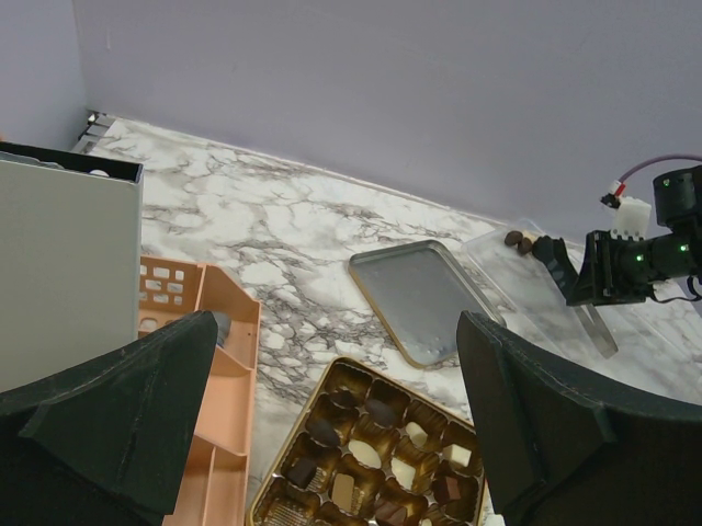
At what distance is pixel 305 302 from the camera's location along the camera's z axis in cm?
53.8

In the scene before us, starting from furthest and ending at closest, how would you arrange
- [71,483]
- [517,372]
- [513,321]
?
1. [513,321]
2. [517,372]
3. [71,483]

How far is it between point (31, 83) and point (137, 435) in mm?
599

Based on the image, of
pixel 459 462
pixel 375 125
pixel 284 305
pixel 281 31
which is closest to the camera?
pixel 459 462

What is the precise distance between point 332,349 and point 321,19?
441 millimetres

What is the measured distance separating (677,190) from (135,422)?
2.027 ft

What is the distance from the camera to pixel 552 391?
8.0 centimetres

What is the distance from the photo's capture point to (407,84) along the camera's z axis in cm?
64.5

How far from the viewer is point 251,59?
0.619m

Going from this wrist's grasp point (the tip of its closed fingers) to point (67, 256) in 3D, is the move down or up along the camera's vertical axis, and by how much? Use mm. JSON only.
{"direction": "up", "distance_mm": 23}

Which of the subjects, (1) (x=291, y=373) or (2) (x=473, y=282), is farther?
(2) (x=473, y=282)

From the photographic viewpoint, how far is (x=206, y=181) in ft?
2.059

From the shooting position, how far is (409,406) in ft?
1.410

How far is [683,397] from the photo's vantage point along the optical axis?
0.655 m

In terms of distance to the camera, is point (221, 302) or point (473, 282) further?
point (473, 282)

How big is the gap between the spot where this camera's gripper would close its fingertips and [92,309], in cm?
11.1

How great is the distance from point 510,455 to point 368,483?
1.059ft

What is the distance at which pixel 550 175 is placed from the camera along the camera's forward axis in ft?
2.501

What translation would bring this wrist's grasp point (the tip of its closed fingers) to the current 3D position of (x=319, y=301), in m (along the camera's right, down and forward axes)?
(-0.037, 0.023, 0.396)

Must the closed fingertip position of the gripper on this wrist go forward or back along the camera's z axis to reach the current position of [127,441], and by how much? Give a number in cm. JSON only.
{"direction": "back", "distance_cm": 5.9}

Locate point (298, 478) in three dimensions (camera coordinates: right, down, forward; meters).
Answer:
(-0.047, 0.178, 0.363)

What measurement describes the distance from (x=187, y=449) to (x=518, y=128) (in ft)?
2.341

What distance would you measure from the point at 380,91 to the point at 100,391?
65.0cm

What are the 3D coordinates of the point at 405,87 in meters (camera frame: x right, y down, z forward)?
(0.077, -0.275, 0.648)

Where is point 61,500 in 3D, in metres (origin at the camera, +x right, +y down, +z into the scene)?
(-0.049, 0.039, 0.071)

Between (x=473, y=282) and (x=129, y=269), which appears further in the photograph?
(x=473, y=282)

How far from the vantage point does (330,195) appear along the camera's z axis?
70.1 cm
